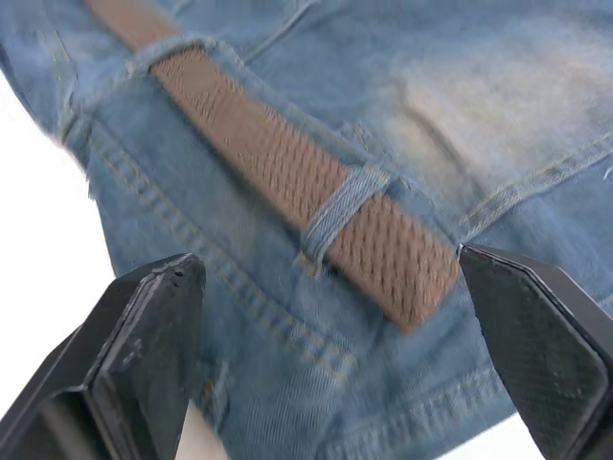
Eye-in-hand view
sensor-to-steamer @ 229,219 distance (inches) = not in the image
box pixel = box not visible
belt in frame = yes
